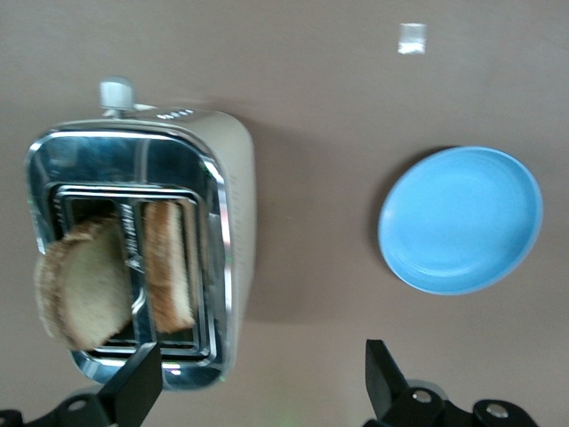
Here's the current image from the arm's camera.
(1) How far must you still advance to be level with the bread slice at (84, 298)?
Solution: 9.1 centimeters
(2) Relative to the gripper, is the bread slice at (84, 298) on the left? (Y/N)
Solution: Y
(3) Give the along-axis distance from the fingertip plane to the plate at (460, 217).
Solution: 28.3 centimeters
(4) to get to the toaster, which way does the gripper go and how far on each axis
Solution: Left by 10.0 centimeters, up by 9.6 centimeters, forward by 8.5 centimeters
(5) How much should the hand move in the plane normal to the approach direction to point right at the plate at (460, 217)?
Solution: Right by 23.4 centimeters, up by 3.8 centimeters
